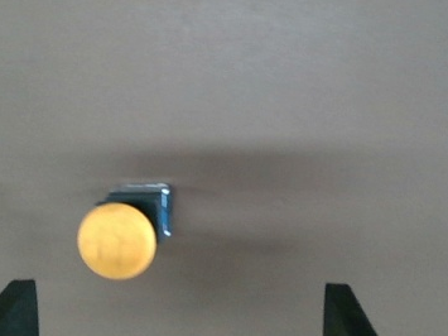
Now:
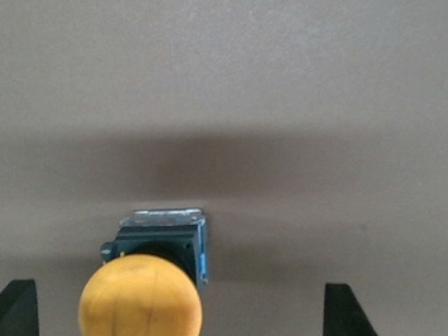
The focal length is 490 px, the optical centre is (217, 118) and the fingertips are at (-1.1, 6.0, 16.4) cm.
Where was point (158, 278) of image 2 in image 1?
[127, 217]
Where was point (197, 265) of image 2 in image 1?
[159, 217]
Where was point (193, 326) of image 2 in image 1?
[148, 248]
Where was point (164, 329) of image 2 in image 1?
[130, 249]
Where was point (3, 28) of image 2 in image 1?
[31, 54]
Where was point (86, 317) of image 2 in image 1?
[82, 240]
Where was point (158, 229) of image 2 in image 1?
[134, 194]
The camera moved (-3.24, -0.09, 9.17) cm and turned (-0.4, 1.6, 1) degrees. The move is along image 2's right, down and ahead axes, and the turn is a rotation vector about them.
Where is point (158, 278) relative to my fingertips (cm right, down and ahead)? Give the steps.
Same point in image 1: (127, 217)
Lens distortion: small
With the camera's turn undone = (127, 217) rotated by (0.4, -1.6, -1) degrees = (115, 216)
Disparity in y = 216 − 278 = -62 px
Pixels from centre = 216 − 118 = 98 px
Depth = (focal length × move down − pixels from centre × move ahead) ÷ disparity = (490 × (-0.09) − 98 × 9.17) ÷ (-62) = (-44.1 − 898.66) ÷ (-62) = -942.76 ÷ (-62) = 15.2 cm
Right of the camera = (x − centre x) × depth ÷ focal length = (158 − 217) × 15.2 ÷ 490 = -1.8 cm
Down from the camera = (y − centre y) × depth ÷ focal length = (278 − 118) × 15.2 ÷ 490 = 5.0 cm
From the fingertips = (right, down, depth) − fingertips = (-1.8, 5.0, 15.2) − (-1.1, 6.0, 16.4) = (-0.7, -1.0, -1.2) cm
Between the fingers? maybe
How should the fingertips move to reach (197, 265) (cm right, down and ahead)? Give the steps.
Same point in image 1: (159, 217)
Lens distortion: small
With the camera's turn undone = (159, 217) rotated by (0.4, -1.6, -1) degrees = (147, 215)
Disparity in x = 147 − 197 = -50 px
Pixels from centre = 147 − 217 = -70 px
Depth = (focal length × move right − pixels from centre × move ahead) ÷ disparity = (490 × (-3.24) − (-70) × 9.17) ÷ (-50) = (-1587.6 − (-641.9)) ÷ (-50) = -945.7 ÷ (-50) = 18.9 cm
Right of the camera = (x − centre x) × depth ÷ focal length = (197 − 217) × 18.9 ÷ 490 = -0.8 cm
Down from the camera = (y − centre y) × depth ÷ focal length = (265 − 118) × 18.9 ÷ 490 = 5.7 cm
From the fingertips = (right, down, depth) − fingertips = (-0.8, 5.7, 18.9) − (-1.1, 6.0, 16.4) = (0.3, -0.3, 2.5) cm
Between the fingers? no
